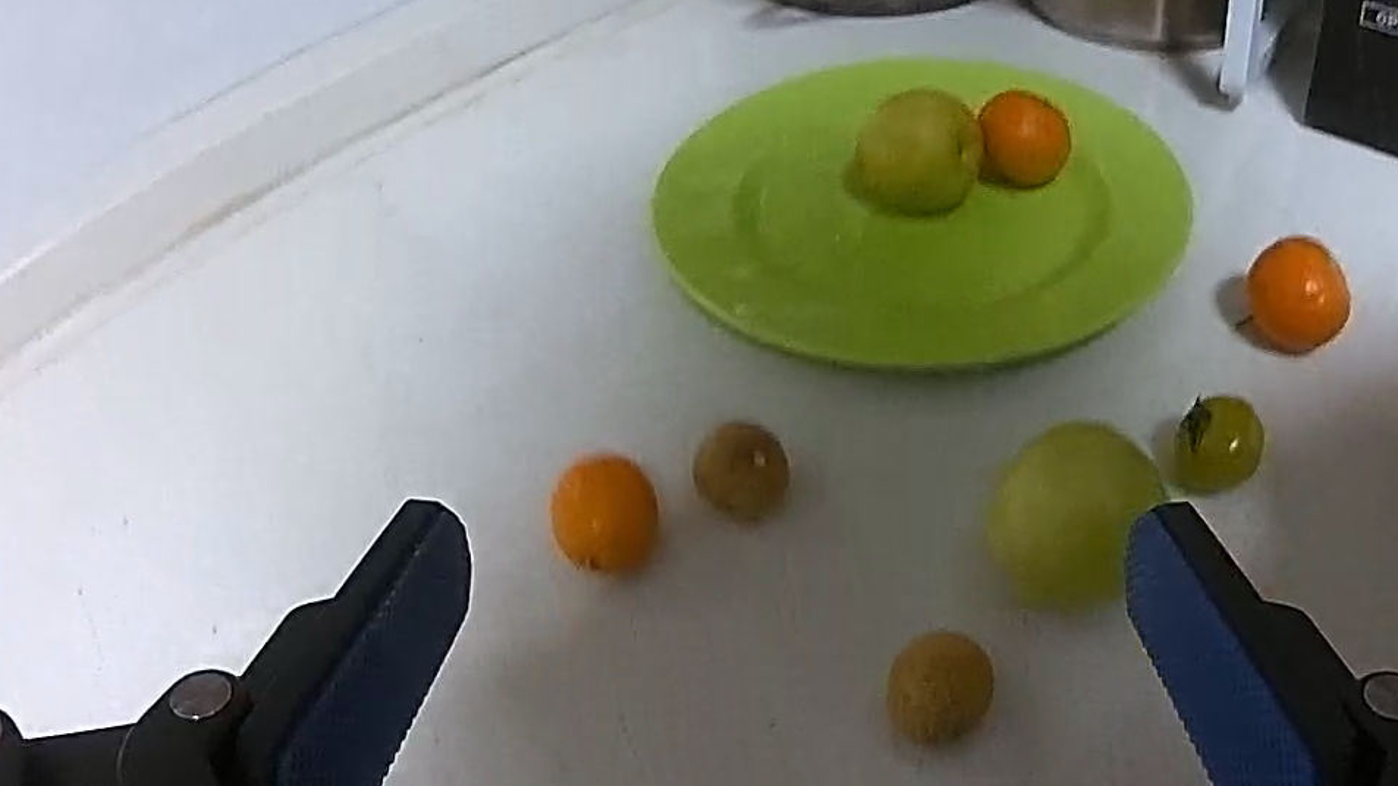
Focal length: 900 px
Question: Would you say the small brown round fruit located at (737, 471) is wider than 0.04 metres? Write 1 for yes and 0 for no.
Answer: 0

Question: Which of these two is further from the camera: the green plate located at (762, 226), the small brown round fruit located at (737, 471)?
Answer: the green plate

